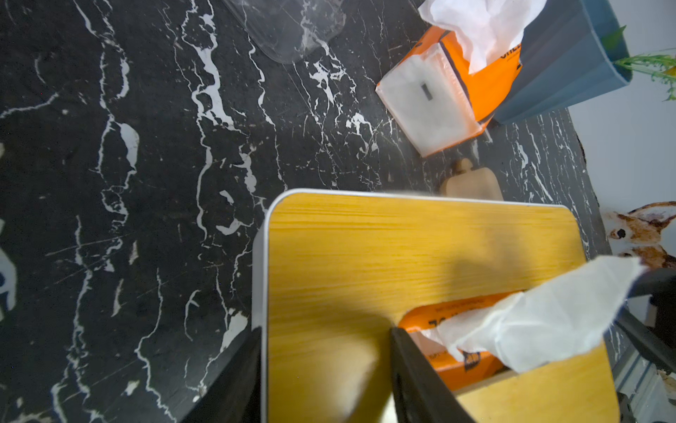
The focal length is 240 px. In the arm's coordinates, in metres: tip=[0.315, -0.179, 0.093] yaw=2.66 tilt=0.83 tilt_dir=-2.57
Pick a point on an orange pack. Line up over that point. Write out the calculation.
Orange pack: pixel (458, 375)
Where the gripper would land: (331, 340)
Gap right in the picture ≈ 0.049 m
Gap up in the picture ≈ -0.015 m
Picture right, in the arm's axes = (cos(yaw), sin(yaw)) = (cos(2.66), sin(2.66)) = (-0.886, 0.463)
Picture up, in the arm's axes = (-sin(yaw), cos(yaw)) = (-0.463, -0.886)
Move = gap right * picture right + gap up * picture up = 0.049 * (-0.886, 0.463) + (-0.015) * (-0.463, -0.886) = (-0.036, 0.036) m
Target = tip + move = (0.315, -0.179) + (-0.036, 0.036) = (0.279, -0.143) m
Distance to move = sqrt((-0.036)^2 + 0.036^2) = 0.051 m
Lined up already (within 0.02 m)? 0.051 >= 0.02, so no
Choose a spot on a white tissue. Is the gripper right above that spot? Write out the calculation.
White tissue: pixel (545, 325)
Where the gripper would land: (331, 340)
Gap right in the picture ≈ 0.068 m
Gap up in the picture ≈ 0.006 m
Picture right, in the arm's axes = (cos(yaw), sin(yaw)) = (cos(2.66), sin(2.66)) = (-0.886, 0.463)
Picture up, in the arm's axes = (-sin(yaw), cos(yaw)) = (-0.463, -0.886)
Move = gap right * picture right + gap up * picture up = 0.068 * (-0.886, 0.463) + 0.006 * (-0.463, -0.886) = (-0.063, 0.026) m
Target = tip + move = (0.315, -0.179) + (-0.063, 0.026) = (0.252, -0.153) m
Distance to move = sqrt((-0.063)^2 + 0.026^2) = 0.068 m
Lined up (within 0.02 m)? 0.068 >= 0.02, so no
